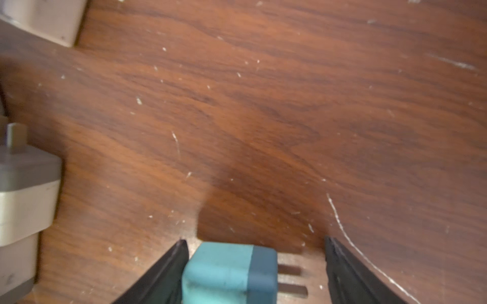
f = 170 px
1. Relative to the gripper, how far over to the left or right is the teal plug near (x=230, y=272)? Reply in plain English.
The off-center distance of the teal plug near (x=230, y=272) from the gripper centerline is 0.3 inches to the left.
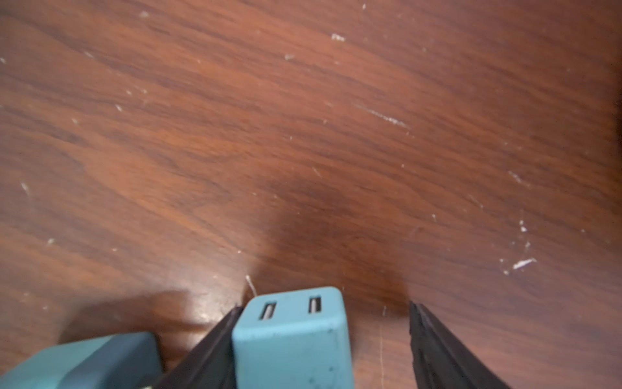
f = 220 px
2. Relative to the gripper, how far over to the left or right is the teal plug near (x=290, y=339)? Reply in plain English.
The off-center distance of the teal plug near (x=290, y=339) from the gripper centerline is 0.3 inches to the left.
